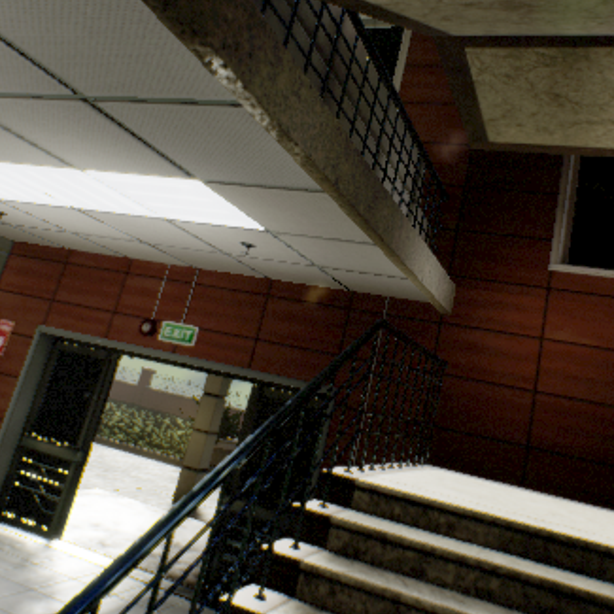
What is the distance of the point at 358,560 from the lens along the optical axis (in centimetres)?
331

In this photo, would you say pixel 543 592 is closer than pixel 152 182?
Yes

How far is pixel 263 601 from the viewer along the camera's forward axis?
2.99 meters

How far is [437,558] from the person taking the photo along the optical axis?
3.16 m

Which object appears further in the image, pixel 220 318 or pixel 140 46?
pixel 220 318

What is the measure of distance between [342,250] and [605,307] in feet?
8.73

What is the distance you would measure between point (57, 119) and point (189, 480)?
11.1 m

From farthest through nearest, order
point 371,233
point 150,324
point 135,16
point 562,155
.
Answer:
point 150,324 > point 562,155 > point 371,233 > point 135,16

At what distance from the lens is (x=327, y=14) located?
349 centimetres

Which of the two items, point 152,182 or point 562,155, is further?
point 562,155

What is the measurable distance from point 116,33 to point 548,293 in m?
4.72

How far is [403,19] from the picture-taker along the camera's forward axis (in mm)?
3453

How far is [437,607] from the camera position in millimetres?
2818

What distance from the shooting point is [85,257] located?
815cm

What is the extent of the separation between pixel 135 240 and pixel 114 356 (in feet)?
6.43

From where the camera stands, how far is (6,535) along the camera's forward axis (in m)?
7.48

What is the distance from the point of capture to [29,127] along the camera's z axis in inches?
144

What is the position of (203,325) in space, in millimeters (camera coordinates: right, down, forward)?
(-1151, 162, 7220)

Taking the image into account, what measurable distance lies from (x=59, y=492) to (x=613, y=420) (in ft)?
20.4

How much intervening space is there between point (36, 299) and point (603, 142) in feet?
23.3

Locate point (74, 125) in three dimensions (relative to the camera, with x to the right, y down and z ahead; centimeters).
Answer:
(-127, -103, 342)

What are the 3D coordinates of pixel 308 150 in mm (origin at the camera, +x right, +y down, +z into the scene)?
(17, -746, 2773)

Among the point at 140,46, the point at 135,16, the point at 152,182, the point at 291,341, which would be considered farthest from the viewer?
the point at 291,341
